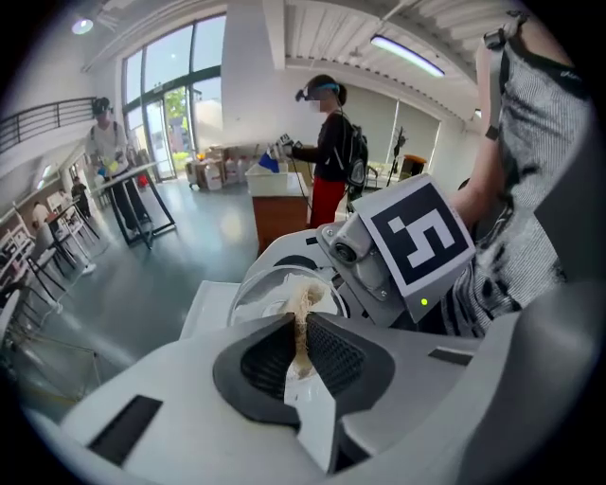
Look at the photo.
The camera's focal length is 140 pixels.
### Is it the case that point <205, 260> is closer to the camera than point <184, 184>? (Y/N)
Y

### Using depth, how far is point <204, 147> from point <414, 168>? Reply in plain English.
Going straight from point <204, 147> to point <414, 168> covers 5.4 m.

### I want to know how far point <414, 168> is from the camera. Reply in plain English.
The estimated depth of point <414, 168> from the camera is 3.0 m.

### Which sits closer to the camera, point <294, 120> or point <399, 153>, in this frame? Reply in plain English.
Checking point <294, 120> against point <399, 153>, the one with less depth is point <294, 120>.

